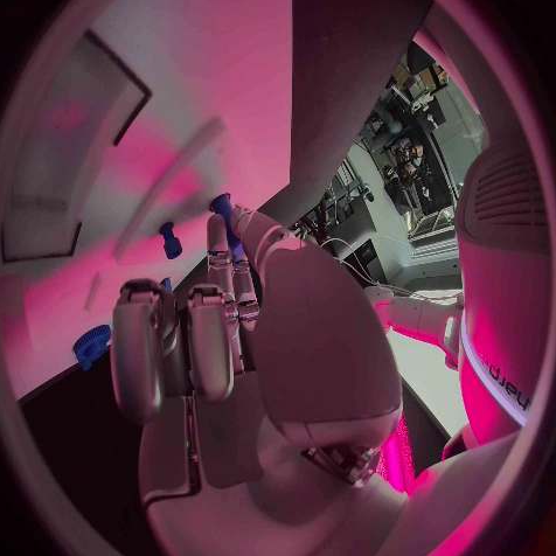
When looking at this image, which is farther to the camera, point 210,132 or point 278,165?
point 278,165

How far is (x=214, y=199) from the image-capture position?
0.398 ft

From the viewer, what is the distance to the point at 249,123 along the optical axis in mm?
82

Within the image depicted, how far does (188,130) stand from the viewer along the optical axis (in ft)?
0.19

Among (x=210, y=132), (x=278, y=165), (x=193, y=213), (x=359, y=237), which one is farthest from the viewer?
(x=359, y=237)

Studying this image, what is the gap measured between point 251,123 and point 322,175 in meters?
0.27

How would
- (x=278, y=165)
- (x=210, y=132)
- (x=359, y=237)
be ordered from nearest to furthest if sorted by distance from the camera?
(x=210, y=132), (x=278, y=165), (x=359, y=237)

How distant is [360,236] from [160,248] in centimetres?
158.3

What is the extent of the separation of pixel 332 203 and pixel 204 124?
141.6cm

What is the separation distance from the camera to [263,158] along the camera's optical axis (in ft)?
0.42

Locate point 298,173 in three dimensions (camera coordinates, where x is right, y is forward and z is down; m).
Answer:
(0.032, 0.219, -0.127)

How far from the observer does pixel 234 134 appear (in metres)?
0.08

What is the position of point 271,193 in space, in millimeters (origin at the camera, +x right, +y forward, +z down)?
(-9, 212, -97)

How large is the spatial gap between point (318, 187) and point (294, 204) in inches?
2.91

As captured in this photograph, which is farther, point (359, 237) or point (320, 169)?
point (359, 237)

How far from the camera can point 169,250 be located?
0.315 ft

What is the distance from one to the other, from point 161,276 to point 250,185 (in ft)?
0.44

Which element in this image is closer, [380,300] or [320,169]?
[320,169]

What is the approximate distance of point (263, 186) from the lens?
6.88 inches

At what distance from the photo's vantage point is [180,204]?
94 millimetres

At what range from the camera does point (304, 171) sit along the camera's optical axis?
227 millimetres

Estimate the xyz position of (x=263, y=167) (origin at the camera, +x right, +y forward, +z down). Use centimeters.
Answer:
(-1.4, 14.0, -8.7)

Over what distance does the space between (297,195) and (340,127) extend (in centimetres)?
16.8
